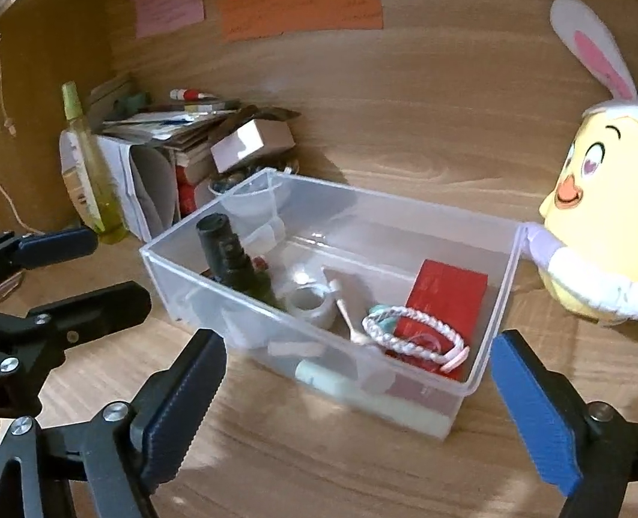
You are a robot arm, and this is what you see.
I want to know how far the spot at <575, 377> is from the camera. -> Roughly 8.3 inches from the viewpoint.
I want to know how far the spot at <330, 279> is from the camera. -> Roughly 13.0 inches from the viewpoint.
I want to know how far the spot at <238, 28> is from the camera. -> Roughly 15.0 inches from the viewpoint.
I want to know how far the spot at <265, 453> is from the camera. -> Roughly 8.2 inches from the viewpoint.
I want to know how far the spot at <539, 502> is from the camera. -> Roughly 5.9 inches from the viewpoint.
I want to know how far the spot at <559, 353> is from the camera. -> Roughly 9.1 inches from the viewpoint.
